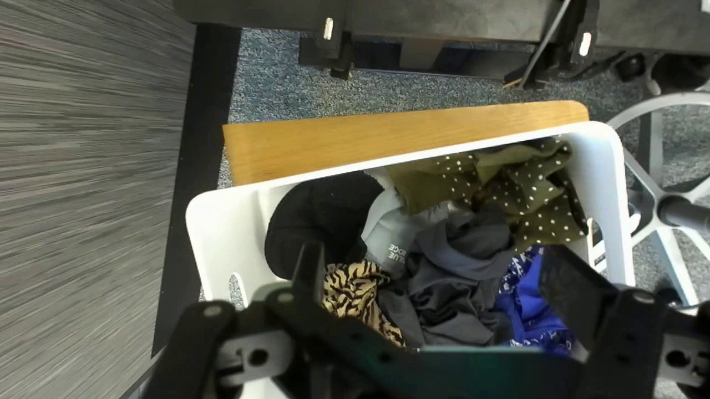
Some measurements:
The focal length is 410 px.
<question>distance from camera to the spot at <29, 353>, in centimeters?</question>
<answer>65.6</answer>
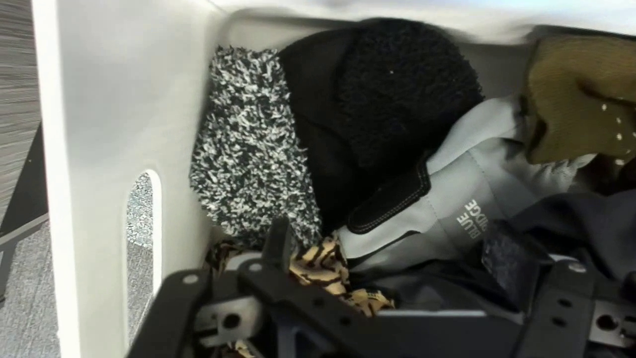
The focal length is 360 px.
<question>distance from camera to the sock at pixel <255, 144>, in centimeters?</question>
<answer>20.5</answer>
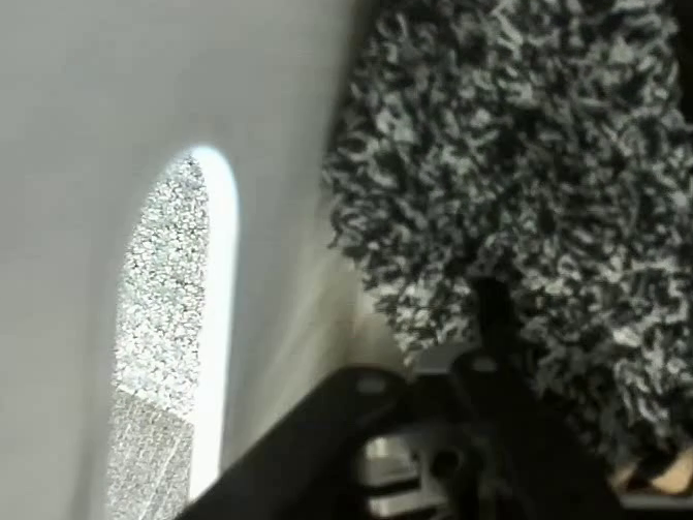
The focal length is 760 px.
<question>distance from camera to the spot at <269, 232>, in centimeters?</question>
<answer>12.4</answer>
